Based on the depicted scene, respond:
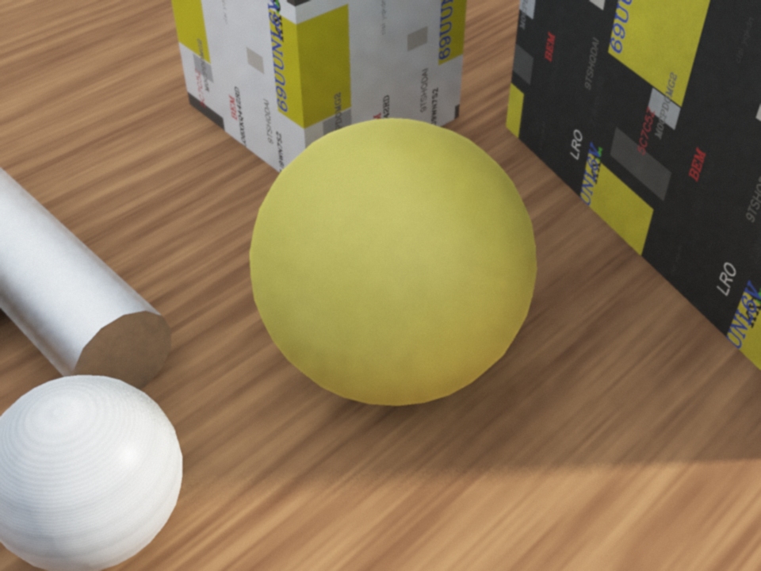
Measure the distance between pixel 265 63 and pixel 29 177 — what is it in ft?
0.29

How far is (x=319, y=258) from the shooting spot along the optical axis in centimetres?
18.0

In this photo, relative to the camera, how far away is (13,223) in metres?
0.23

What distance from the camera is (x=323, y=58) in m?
0.25

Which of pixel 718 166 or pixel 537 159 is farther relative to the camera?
pixel 537 159

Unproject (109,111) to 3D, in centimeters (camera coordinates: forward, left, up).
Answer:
(31.7, 9.6, 6.2)

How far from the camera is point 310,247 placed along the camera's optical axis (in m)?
0.18

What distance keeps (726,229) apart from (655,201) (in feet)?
0.09

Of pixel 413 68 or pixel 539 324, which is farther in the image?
pixel 413 68

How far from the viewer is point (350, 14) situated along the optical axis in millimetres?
252

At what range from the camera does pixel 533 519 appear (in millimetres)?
198

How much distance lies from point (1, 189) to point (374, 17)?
0.378 ft

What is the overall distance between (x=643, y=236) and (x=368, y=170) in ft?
0.35

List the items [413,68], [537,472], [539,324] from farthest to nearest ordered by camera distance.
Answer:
[413,68], [539,324], [537,472]

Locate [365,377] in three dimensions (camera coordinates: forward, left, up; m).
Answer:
(0.188, 0.003, -0.019)

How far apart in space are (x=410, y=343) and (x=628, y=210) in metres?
0.11

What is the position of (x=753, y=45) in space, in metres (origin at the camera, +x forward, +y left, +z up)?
(0.197, -0.083, 0.053)

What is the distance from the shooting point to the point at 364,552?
0.19 m

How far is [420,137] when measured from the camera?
190mm

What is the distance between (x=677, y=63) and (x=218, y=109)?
152 millimetres

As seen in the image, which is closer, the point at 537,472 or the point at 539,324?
the point at 537,472

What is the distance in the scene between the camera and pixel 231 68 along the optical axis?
0.28m

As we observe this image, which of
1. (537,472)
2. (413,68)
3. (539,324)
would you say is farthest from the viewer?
(413,68)
